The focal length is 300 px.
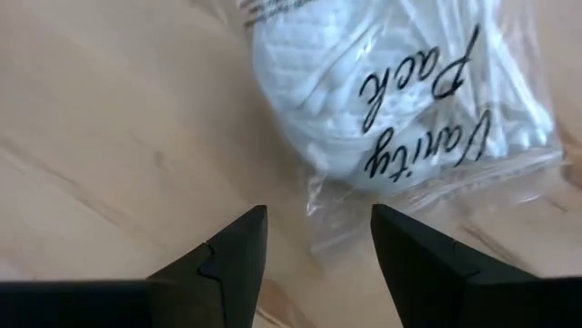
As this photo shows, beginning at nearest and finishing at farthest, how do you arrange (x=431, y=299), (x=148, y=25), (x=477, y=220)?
(x=431, y=299) → (x=148, y=25) → (x=477, y=220)

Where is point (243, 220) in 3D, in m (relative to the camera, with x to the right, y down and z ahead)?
(-0.016, 0.017, 0.090)

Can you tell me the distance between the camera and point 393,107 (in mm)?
94

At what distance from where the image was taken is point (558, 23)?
10.4 centimetres

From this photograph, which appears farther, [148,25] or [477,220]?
[477,220]

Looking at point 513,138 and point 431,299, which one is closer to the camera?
point 431,299

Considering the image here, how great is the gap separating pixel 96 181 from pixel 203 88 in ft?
0.177

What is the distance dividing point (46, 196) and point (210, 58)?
0.267 feet

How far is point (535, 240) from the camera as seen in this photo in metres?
0.123

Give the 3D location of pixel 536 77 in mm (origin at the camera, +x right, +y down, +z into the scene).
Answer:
(88, -32, 107)

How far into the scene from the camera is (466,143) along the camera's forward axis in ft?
0.328

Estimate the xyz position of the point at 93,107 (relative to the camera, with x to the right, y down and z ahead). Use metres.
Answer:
(-0.072, -0.021, 0.104)

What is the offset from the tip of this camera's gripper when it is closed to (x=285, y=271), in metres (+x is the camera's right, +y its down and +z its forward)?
(-0.015, 0.026, 0.012)

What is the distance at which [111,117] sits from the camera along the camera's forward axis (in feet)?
0.344

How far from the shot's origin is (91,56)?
10.0cm

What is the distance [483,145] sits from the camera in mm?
100

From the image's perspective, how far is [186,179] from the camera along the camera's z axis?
0.111 meters

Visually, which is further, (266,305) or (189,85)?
(266,305)

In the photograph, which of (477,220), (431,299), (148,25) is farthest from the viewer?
(477,220)

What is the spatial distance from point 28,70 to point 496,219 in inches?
7.23

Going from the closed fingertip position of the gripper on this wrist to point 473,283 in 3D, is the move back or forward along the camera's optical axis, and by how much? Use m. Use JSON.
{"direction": "back", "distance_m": 0.054}

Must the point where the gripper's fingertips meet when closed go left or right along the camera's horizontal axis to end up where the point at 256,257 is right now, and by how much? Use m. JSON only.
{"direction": "left", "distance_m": 0.022}

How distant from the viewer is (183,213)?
0.114 m

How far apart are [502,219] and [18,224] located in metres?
0.192

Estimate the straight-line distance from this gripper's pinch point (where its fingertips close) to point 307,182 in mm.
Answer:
14

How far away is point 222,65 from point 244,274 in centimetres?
7.0
